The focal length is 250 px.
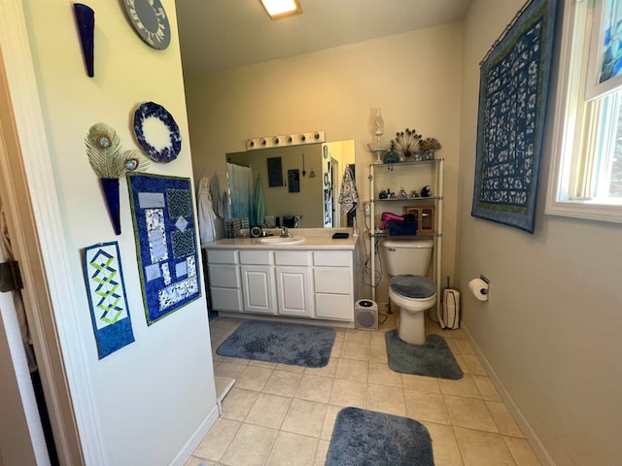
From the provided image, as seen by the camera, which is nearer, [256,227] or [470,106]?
[470,106]

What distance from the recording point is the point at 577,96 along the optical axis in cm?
100

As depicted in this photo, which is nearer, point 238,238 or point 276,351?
point 276,351

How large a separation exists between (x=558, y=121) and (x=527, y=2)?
0.73 metres

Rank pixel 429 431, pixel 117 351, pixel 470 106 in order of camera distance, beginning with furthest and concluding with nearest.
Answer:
1. pixel 470 106
2. pixel 429 431
3. pixel 117 351

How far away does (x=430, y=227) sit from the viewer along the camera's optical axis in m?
2.42

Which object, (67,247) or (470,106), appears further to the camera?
(470,106)

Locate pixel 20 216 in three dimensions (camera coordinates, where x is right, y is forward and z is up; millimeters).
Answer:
(-849, 723, 47)

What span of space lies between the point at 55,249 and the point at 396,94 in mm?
2733

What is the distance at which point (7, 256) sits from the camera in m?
0.76

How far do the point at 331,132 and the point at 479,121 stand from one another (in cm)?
133

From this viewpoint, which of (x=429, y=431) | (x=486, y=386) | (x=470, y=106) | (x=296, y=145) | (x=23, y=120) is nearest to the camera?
(x=23, y=120)

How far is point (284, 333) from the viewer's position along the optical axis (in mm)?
2385

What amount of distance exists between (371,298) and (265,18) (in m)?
2.77

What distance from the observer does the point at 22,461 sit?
2.81 feet

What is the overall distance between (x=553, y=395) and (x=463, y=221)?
58.3 inches

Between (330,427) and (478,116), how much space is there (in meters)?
2.32

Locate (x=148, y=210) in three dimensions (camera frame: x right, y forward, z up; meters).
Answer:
(-0.70, 1.05, 0.10)

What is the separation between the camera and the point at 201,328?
138 centimetres

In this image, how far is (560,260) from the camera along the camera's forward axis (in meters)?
1.06

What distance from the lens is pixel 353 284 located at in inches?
90.4

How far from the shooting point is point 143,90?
1.05 meters

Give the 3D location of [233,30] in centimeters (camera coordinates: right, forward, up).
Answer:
(-68, 216, 178)
